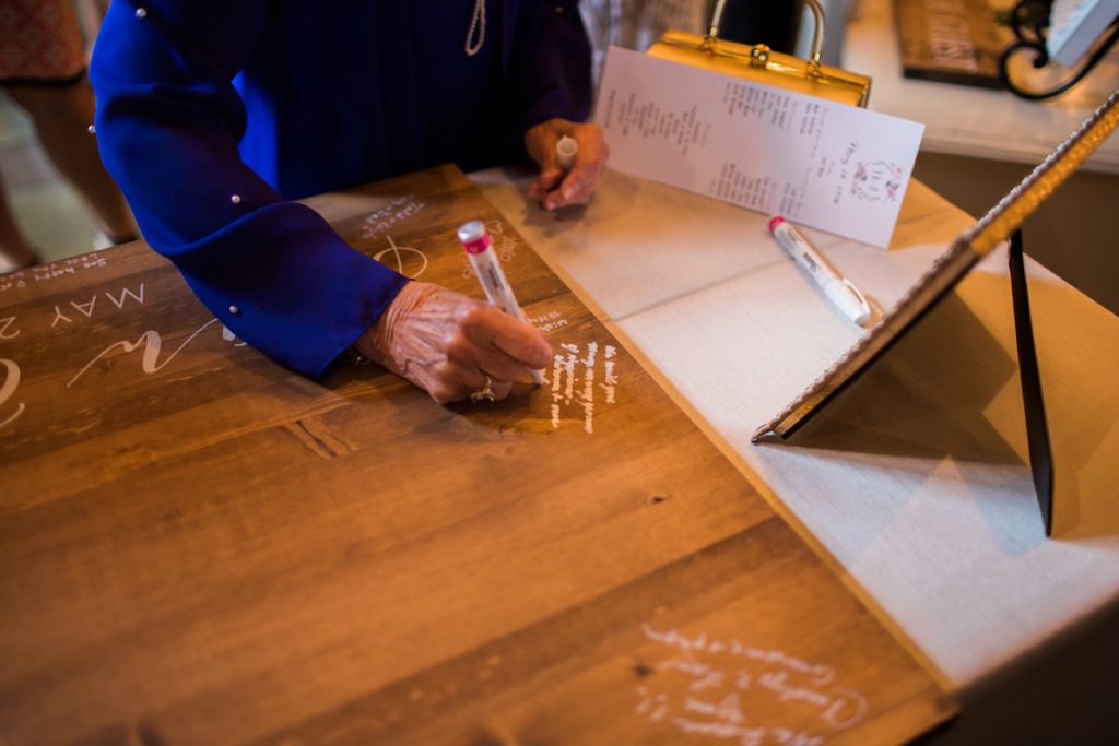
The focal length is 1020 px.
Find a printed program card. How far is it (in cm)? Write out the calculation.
Location: (756, 145)
Edge pixels: (600, 98), (904, 188)
Size in the image = √((904 - 600)² + (188 - 98)²) = 317 px
True size ≈ 24.0 cm
Distance = focal length × true size / size in the image = 1020 × 24.0 / 317 = 77.2 cm
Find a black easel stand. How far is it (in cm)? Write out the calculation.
Location: (1032, 386)
Edge pixels: (1014, 232), (1050, 533)
Size in the image = √((1050 - 1014)² + (533 - 232)²) = 303 px
True size ≈ 18.2 cm
Distance = focal length × true size / size in the image = 1020 × 18.2 / 303 = 61.3 cm
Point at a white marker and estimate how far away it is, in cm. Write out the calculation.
Location: (493, 275)
Edge pixels: (467, 223), (543, 382)
Size in the image = √((543 - 467)² + (382 - 223)²) = 176 px
True size ≈ 9.9 cm
Distance = focal length × true size / size in the image = 1020 × 9.9 / 176 = 57.4 cm
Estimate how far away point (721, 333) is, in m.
0.68
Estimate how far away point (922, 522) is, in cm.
56.6
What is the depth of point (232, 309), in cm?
63.0
